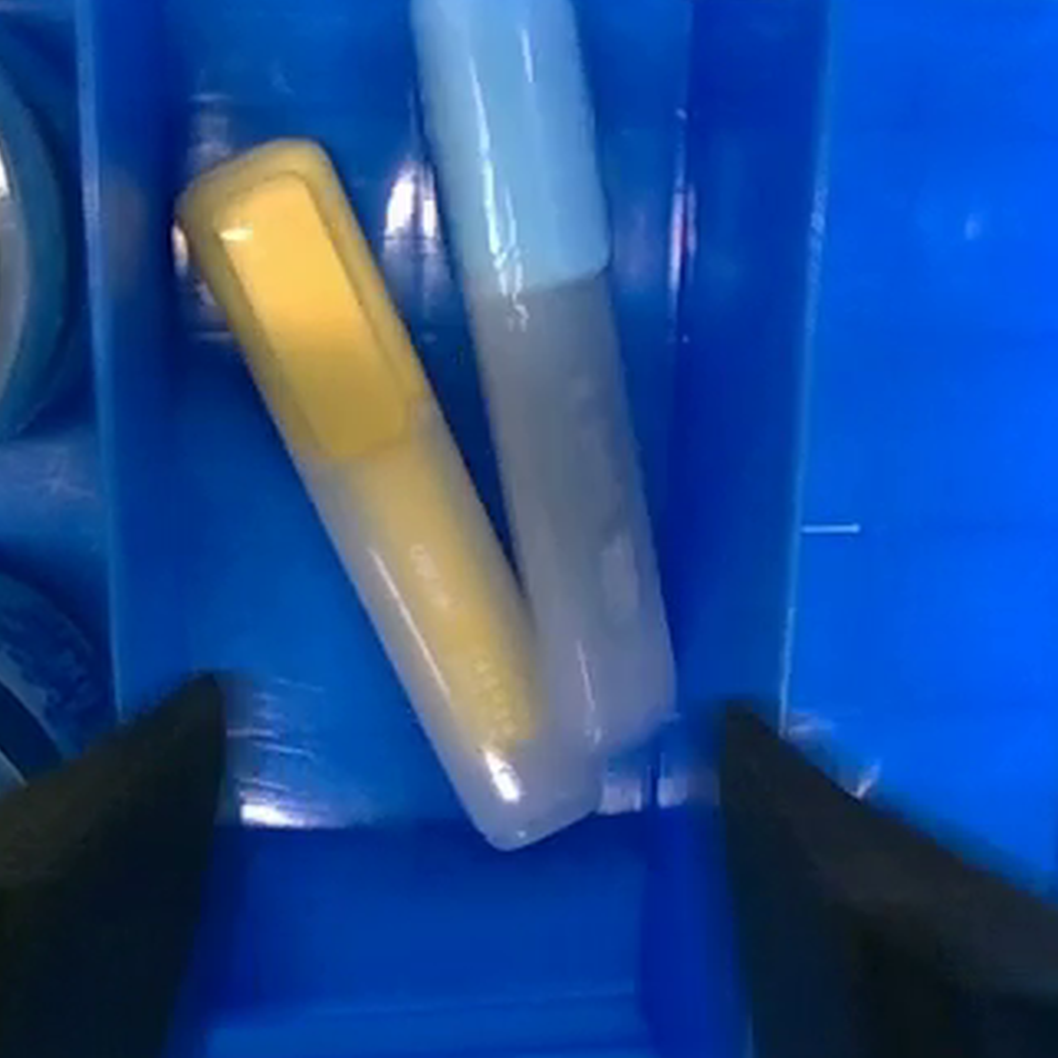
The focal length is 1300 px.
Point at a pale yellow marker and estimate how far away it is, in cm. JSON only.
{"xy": [271, 228], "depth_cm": 18.0}
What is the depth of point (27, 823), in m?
0.10
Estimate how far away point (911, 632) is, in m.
0.23
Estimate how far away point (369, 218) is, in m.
0.20
